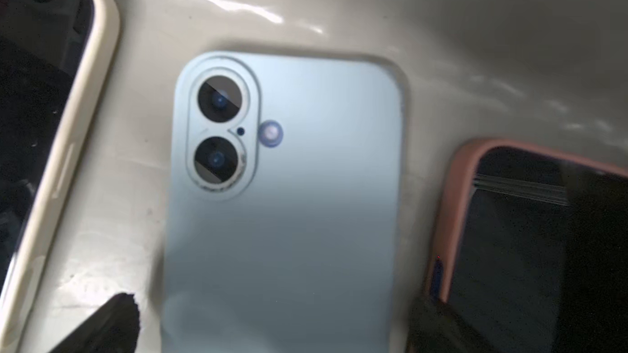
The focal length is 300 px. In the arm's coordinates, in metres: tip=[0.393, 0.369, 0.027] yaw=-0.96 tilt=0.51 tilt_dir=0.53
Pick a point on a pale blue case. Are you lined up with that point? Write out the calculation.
Pale blue case: pixel (281, 246)
Going straight down, the gripper lands at: (280, 306)
Gap right in the image ≈ 0.000 m
Gap up in the image ≈ 0.019 m
Image right, in the arm's axes = (cos(yaw), sin(yaw)) = (cos(-0.96), sin(-0.96)) = (0.574, -0.819)
Image up, in the arm's axes = (-sin(yaw), cos(yaw)) = (0.819, 0.574)
Move = gap right × image right + gap up × image up = 0.000 × (0.574, -0.819) + 0.019 × (0.819, 0.574) = (0.016, 0.011) m
Target = tip + move = (0.393, 0.369) + (0.016, 0.011) = (0.409, 0.380) m
Length of the move = √(0.016² + 0.011²) = 0.019 m
Lined up (within 0.02 m)? 0.019 < 0.02, so yes
